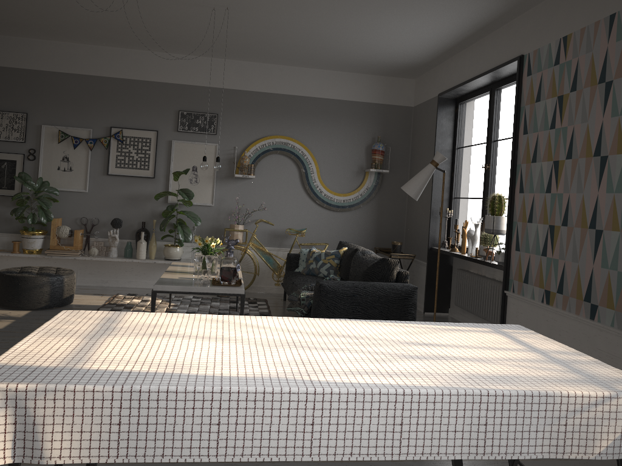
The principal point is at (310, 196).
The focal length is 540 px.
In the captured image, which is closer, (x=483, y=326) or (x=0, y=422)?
(x=0, y=422)

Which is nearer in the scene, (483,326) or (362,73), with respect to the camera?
(483,326)

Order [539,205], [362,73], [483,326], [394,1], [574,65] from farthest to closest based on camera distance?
[362,73], [394,1], [539,205], [574,65], [483,326]

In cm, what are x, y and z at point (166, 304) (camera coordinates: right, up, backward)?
(-156, -117, -579)

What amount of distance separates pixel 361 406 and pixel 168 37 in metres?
5.59

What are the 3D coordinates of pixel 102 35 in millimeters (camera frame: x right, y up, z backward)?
(-2424, 1870, -6243)

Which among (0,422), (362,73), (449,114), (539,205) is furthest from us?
(362,73)

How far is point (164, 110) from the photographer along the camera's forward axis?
6843 millimetres

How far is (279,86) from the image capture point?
707cm

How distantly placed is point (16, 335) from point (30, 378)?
11.7 ft

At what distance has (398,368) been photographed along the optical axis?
1.58 metres

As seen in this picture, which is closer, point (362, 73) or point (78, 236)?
point (78, 236)

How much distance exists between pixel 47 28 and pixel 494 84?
4.97 meters

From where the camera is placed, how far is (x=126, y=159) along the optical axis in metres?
6.75

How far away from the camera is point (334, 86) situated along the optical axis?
7181 millimetres

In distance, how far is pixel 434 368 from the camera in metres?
1.61

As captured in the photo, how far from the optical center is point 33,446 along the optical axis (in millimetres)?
1253

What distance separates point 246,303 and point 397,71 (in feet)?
11.5

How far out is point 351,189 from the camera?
7.22 m

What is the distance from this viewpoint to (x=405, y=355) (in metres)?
1.72

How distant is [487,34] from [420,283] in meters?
3.02

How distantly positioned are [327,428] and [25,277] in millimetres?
4719

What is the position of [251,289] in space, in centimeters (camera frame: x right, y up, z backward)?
(-77, -122, -701)
